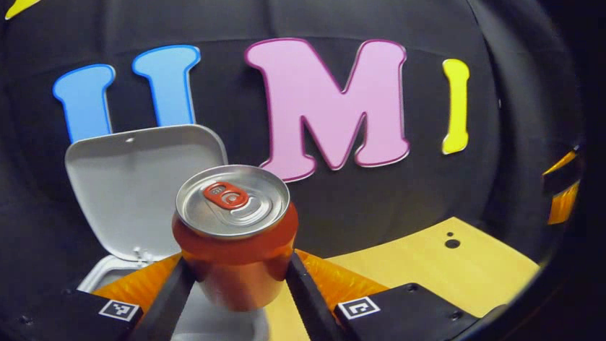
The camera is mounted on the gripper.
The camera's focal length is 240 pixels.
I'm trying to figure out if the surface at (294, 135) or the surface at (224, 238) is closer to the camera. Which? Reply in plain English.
Looks like the surface at (224, 238).
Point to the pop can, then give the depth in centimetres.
(235, 243), 9 centimeters
